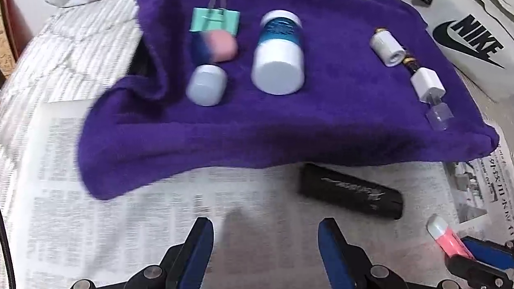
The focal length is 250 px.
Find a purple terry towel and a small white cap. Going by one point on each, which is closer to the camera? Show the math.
Purple terry towel: at (356, 110), depth ~ 19.9 cm
Small white cap: at (207, 85), depth ~ 16.1 cm
Compare the depths: 16.1 < 19.9
Closer: small white cap
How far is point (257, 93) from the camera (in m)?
0.188
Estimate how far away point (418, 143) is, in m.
0.162
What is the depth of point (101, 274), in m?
0.114
